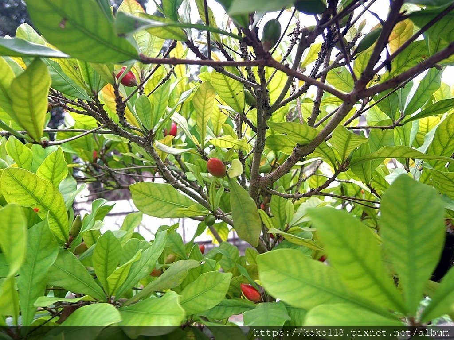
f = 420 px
The estimated distance from the green leaf at 412,234 to the yellow-green leaf at 31,98 is 23.8 centimetres.
Width-wise, the green unripe fruit at 270,34 comes in at 1.4 centimetres.
Between the green unripe fruit at 270,34 and the green leaf at 412,234, the object deeper in the scene is the green unripe fruit.
Physically, the green unripe fruit at 270,34 is about 2.4 centimetres in length.
